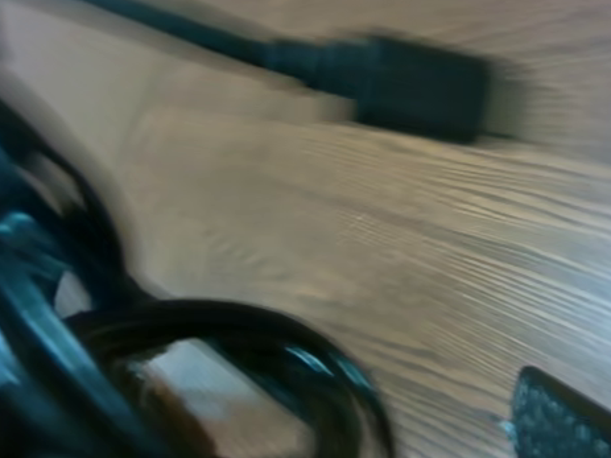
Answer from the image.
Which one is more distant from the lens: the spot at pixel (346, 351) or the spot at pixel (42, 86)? The spot at pixel (42, 86).
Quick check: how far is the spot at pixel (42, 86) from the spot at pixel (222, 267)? Approximately 59 cm.
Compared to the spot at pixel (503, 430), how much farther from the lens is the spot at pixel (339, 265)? Approximately 14 cm.
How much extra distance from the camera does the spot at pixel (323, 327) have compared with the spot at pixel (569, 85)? Approximately 8 cm.
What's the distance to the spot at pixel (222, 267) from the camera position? Approximately 52 cm.
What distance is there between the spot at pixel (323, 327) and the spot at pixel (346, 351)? Approximately 3 cm.
